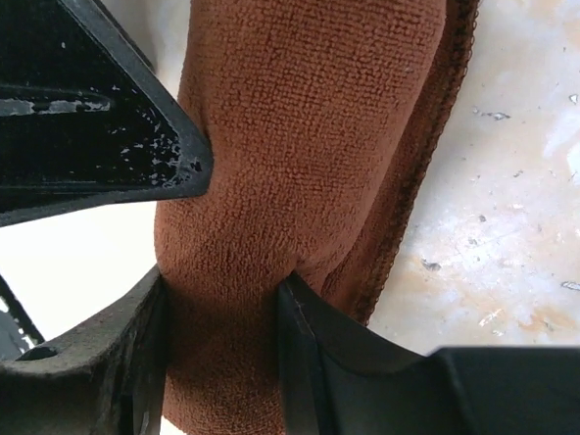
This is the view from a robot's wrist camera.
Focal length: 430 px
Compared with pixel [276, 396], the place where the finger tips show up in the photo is higher.
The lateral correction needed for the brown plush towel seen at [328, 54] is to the right.
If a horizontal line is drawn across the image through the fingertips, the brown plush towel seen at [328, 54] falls above it.
